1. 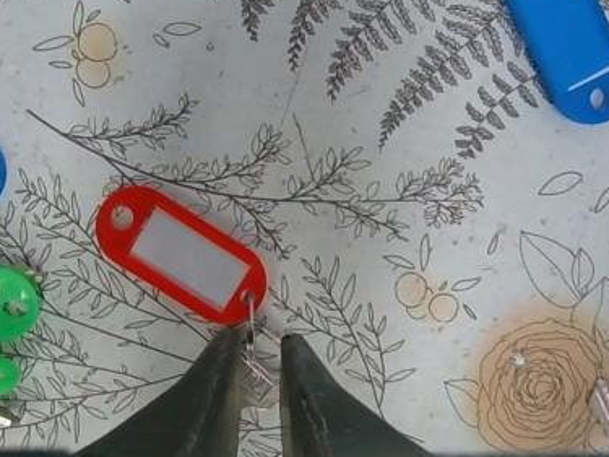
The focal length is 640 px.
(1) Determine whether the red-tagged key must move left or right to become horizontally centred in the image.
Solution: Right.
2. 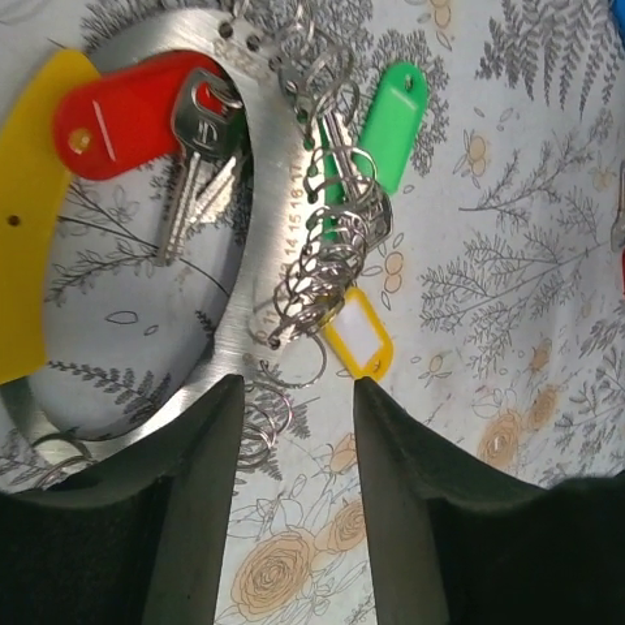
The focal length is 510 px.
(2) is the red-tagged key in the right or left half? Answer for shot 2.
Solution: Left.
